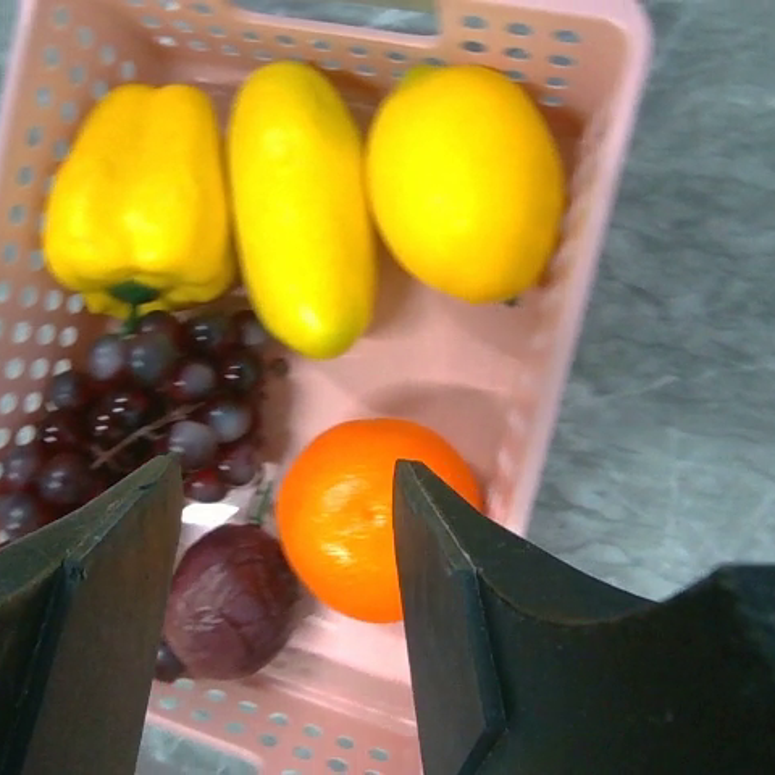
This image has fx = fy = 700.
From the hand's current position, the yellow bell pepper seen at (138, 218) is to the left.
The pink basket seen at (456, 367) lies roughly 16 centimetres from the fingertips.
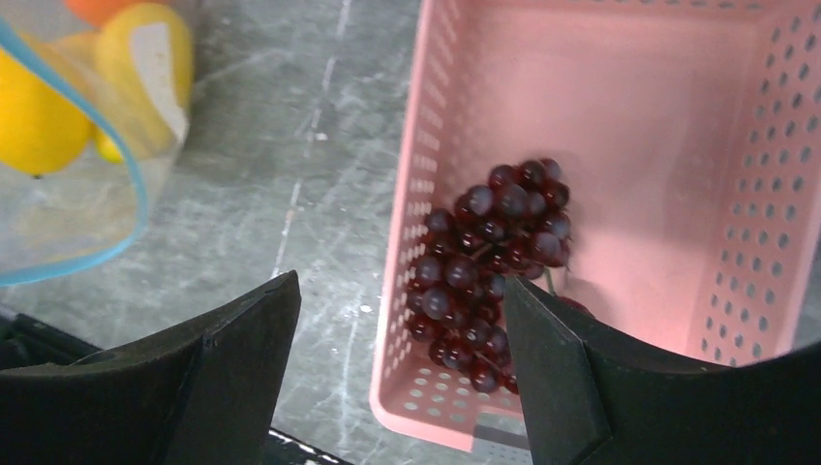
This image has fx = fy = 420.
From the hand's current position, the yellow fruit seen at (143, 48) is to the left.
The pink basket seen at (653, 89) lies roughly 24 centimetres from the fingertips.
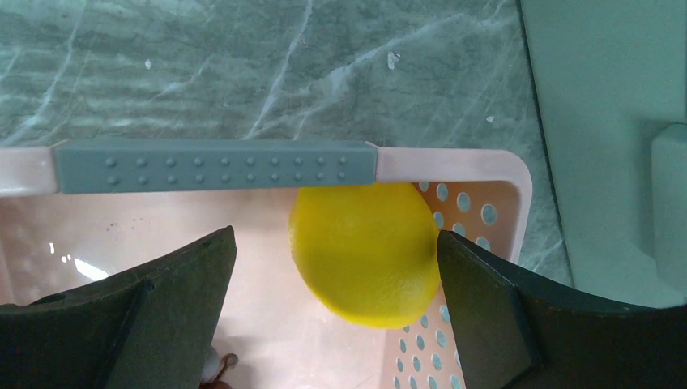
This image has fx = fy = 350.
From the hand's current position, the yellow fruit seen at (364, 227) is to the right.
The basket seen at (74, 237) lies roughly 12 centimetres from the fingertips.
